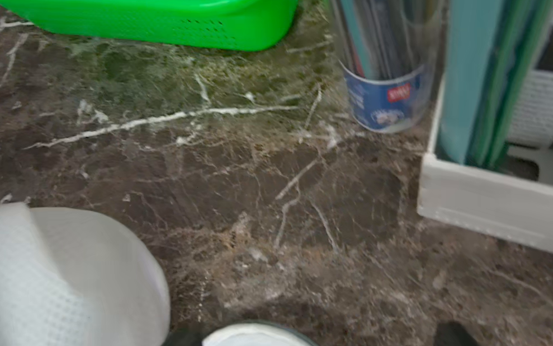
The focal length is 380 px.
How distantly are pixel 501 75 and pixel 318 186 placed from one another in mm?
186

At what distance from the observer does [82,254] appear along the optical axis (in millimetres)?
218

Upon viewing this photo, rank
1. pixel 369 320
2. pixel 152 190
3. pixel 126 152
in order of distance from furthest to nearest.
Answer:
pixel 126 152 > pixel 152 190 > pixel 369 320

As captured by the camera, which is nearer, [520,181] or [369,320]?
[520,181]

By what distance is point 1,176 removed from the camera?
392 mm

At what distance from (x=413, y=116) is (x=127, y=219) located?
245 mm

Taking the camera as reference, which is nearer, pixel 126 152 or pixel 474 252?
pixel 474 252

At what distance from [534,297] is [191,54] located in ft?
1.117

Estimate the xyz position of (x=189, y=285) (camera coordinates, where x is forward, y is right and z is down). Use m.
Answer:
(0.296, -0.062, 0.076)

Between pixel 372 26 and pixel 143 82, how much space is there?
268mm

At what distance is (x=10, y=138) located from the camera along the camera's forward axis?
0.407 meters

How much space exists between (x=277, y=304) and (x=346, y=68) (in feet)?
0.518

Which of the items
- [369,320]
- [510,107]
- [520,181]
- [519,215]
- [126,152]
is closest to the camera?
[510,107]

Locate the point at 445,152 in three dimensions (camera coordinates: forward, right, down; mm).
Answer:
(186, 88, -10)

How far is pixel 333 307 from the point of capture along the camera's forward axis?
259 millimetres

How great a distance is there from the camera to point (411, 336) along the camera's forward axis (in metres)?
0.240

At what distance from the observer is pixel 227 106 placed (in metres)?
0.341

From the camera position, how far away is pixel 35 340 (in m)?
0.190

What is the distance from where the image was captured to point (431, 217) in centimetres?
25.2

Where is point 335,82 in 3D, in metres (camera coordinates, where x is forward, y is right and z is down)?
(0.317, 0.052, -0.074)

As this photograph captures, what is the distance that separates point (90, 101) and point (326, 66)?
241 millimetres

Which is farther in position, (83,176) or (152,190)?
(83,176)

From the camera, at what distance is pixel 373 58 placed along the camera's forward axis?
0.685 feet
